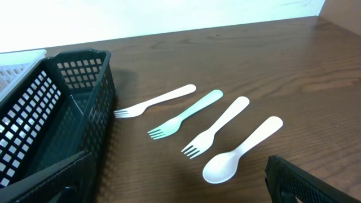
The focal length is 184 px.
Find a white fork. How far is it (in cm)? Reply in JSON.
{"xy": [158, 101], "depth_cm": 34.3}
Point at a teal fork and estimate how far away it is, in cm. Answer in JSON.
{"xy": [186, 114], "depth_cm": 31.4}
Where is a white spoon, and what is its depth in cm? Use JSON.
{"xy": [240, 152], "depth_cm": 25.4}
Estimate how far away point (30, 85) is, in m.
0.284
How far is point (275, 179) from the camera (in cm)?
8.7
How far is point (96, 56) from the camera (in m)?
0.328
